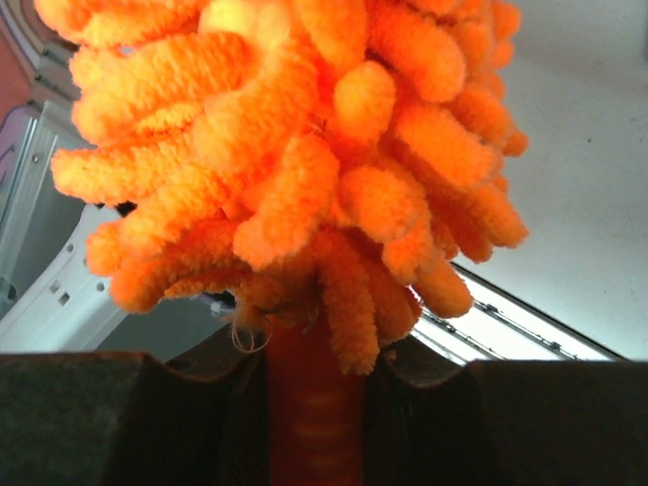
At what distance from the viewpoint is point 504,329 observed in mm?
315

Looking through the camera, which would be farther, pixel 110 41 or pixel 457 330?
pixel 457 330

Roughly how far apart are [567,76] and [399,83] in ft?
0.949

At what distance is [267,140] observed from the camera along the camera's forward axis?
0.062 meters

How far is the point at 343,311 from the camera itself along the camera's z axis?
73 millimetres

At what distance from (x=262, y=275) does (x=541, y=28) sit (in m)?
0.321

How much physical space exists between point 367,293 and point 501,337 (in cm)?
28.3

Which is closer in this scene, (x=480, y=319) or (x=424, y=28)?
(x=424, y=28)

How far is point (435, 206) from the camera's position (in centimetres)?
8.0

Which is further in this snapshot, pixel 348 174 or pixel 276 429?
pixel 276 429

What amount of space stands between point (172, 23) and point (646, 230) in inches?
13.09

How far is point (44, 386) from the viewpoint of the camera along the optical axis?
34 mm

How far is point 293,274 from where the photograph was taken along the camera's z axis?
7.3 centimetres

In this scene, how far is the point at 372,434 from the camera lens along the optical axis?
0.083m

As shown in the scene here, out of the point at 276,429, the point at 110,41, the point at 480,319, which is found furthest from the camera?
the point at 480,319

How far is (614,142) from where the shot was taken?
281 mm

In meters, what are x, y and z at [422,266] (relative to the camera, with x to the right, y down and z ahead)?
(0.018, 0.003, 0.071)

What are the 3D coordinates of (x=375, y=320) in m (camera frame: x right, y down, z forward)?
(0.010, 0.015, 0.080)

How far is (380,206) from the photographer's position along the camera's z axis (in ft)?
0.211

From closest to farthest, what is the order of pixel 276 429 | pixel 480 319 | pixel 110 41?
pixel 110 41
pixel 276 429
pixel 480 319

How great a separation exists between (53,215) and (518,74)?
1.656ft

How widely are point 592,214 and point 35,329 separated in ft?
1.290

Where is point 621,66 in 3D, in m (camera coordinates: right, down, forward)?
(0.207, -0.126, 0.277)
